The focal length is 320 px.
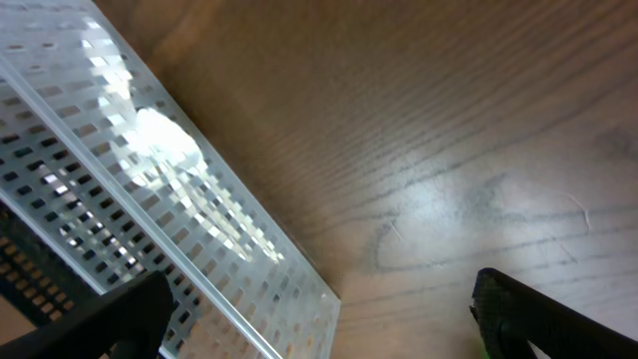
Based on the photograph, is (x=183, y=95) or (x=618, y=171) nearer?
(x=618, y=171)

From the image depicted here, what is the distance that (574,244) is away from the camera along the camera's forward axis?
199mm

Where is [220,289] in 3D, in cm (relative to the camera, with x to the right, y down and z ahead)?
(-5.9, 6.9, 19.8)

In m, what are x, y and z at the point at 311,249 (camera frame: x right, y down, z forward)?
(-0.004, 0.061, 0.277)

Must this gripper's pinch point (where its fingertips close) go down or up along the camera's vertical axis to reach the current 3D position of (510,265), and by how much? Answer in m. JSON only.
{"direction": "down", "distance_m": 0.025}

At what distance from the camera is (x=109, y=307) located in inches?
2.76

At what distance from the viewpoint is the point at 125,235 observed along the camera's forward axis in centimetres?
28.1

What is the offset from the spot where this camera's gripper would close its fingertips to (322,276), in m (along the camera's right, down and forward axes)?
(0.006, 0.053, 0.193)

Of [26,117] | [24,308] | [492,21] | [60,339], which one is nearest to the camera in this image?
[60,339]

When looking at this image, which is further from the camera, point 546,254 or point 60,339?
point 546,254

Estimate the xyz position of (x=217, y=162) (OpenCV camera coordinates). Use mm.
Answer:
(-78, -13, 256)

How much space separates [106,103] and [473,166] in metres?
0.232

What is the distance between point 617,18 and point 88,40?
29.7 centimetres

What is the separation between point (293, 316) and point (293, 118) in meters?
0.145

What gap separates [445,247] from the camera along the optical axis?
23.2 cm

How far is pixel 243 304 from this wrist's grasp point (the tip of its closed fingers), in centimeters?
13.1

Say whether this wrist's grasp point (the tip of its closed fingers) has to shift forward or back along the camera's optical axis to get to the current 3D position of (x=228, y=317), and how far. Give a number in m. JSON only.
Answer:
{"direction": "forward", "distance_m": 0.102}

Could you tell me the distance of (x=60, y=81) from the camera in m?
0.184

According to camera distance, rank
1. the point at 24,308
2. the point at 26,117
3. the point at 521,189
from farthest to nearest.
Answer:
the point at 24,308
the point at 26,117
the point at 521,189

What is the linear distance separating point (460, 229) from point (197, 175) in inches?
7.40

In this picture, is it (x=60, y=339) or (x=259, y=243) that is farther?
(x=259, y=243)

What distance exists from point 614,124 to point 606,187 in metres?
0.038

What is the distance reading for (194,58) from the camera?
0.227 meters

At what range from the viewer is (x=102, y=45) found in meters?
0.221

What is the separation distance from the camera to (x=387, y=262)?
0.840 ft

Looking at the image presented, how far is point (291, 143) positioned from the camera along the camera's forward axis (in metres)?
0.233

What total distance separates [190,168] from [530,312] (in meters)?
0.214
